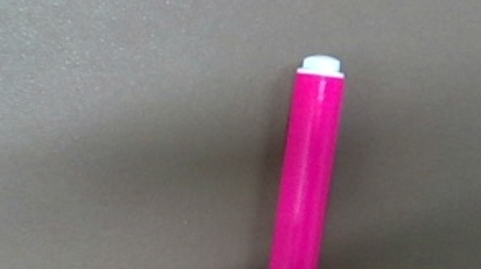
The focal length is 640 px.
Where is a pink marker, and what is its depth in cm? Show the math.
Pixel: (320, 81)
Opposite edges: (271, 258), (317, 264)
Apparent size = √((317 − 271)² + (264 − 258)²) = 46 px
True size ≈ 1.4 cm
Depth = focal length × true size / apparent size = 640 × 1.4 / 46 = 19.5 cm
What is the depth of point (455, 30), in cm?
20.6
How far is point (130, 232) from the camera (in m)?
0.204
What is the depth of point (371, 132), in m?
0.207
